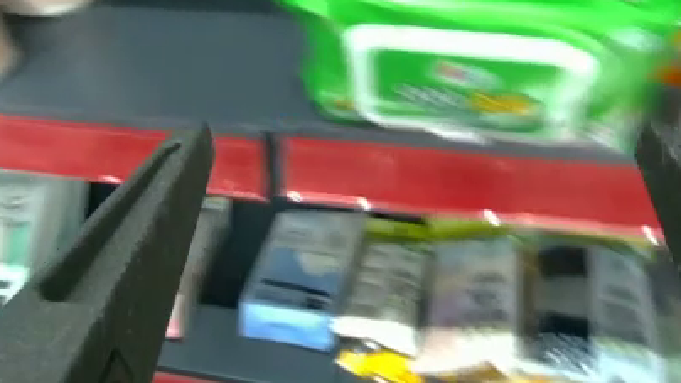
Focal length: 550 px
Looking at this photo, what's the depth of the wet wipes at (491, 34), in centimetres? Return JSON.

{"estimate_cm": 25.5}

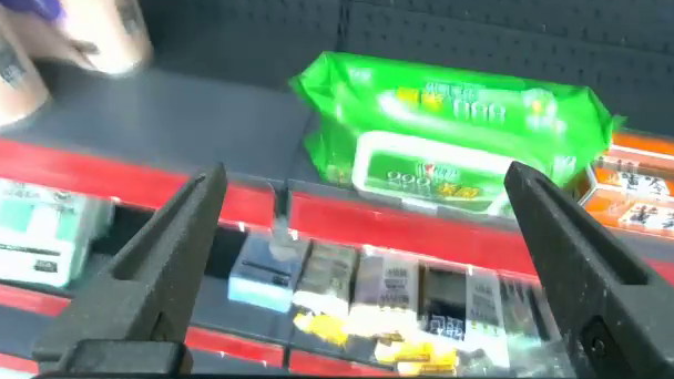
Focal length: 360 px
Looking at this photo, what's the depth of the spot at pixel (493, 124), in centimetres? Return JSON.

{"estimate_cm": 24.0}

